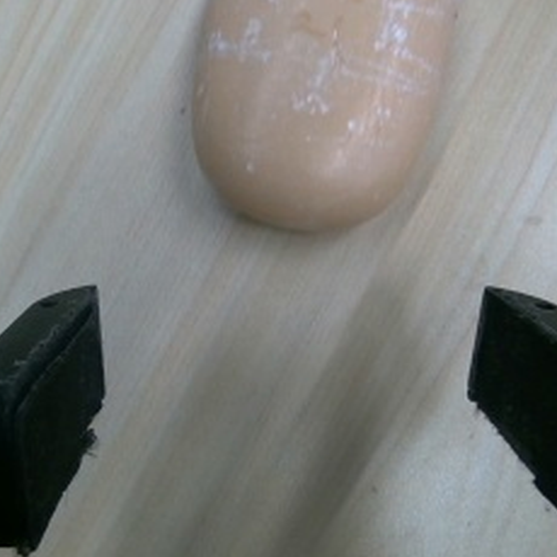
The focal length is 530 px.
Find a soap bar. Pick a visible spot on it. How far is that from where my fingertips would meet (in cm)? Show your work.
Where the fingertips would meet: at (290, 316), depth: about 11.2 cm
Soap bar: at (318, 66), depth: about 11.3 cm
Forward = object depth - fingertip depth = 11.3 - 11.2 = 0.1 cm
Right of the fingertips: about 0.6 cm
Down from the fingertips: about -5.4 cm
Straight-line distance = sqrt(forward^2 + right^2 + down^2) = sqrt(0.1^2 + 0.6^2 + (-5.4)^2) = 5.4 cm
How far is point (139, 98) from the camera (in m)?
0.144
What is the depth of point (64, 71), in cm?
14.6
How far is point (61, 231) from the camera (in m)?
0.142
